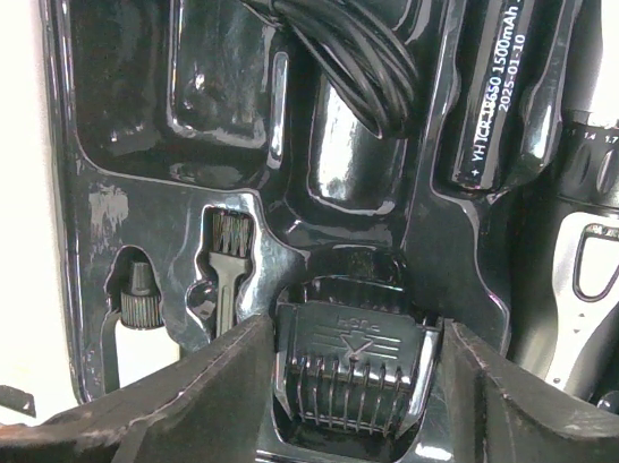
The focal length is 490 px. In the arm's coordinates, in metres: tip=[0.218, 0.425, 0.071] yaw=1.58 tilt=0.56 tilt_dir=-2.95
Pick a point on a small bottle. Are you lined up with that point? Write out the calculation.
Small bottle: at (147, 350)
Going straight down, the gripper lands at: (355, 327)
Error right in the picture ≈ -0.073 m
Error up in the picture ≈ -0.014 m
Picture right, in the arm's axes = (cos(yaw), sin(yaw)) = (cos(1.58), sin(1.58)) = (-0.009, 1.000)
Picture up, in the arm's axes = (-sin(yaw), cos(yaw)) = (-1.000, -0.009)
Move = error right * picture right + error up * picture up = -0.073 * (-0.009, 1.000) + (-0.014) * (-1.000, -0.009) = (0.015, -0.073) m
Target = tip + move = (0.218, 0.425) + (0.015, -0.073) = (0.233, 0.352) m
Length of the move = sqrt(0.015^2 + (-0.073)^2) = 0.075 m
Lined up (within 0.02 m)? 0.075 >= 0.02, so no
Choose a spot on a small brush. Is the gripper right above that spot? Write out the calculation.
Small brush: at (230, 246)
Going straight down, the gripper lands at: (355, 327)
Error right in the picture ≈ -0.039 m
Error up in the picture ≈ 0.023 m
Picture right, in the arm's axes = (cos(yaw), sin(yaw)) = (cos(1.58), sin(1.58)) = (-0.009, 1.000)
Picture up, in the arm's axes = (-sin(yaw), cos(yaw)) = (-1.000, -0.009)
Move = error right * picture right + error up * picture up = -0.039 * (-0.009, 1.000) + 0.023 * (-1.000, -0.009) = (-0.023, -0.039) m
Target = tip + move = (0.218, 0.425) + (-0.023, -0.039) = (0.195, 0.386) m
Length of the move = sqrt((-0.023)^2 + (-0.039)^2) = 0.045 m
Lined up (within 0.02 m)? 0.045 >= 0.02, so no
